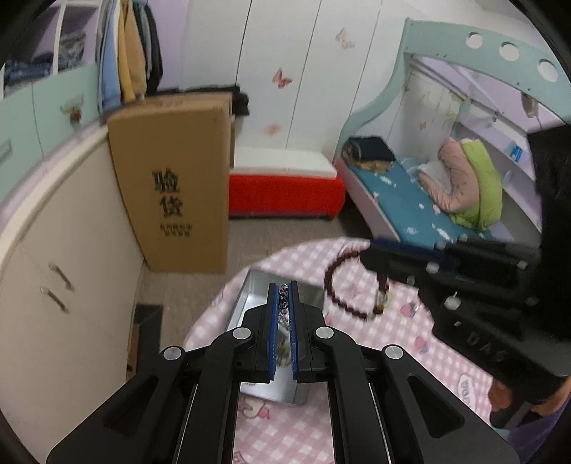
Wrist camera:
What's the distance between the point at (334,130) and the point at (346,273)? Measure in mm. 1369mm
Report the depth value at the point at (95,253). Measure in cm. 54.8cm
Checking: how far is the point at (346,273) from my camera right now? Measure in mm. 362mm
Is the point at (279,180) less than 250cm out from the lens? yes
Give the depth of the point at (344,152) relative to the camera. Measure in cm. 141.8cm
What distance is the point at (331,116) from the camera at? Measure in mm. 1334mm
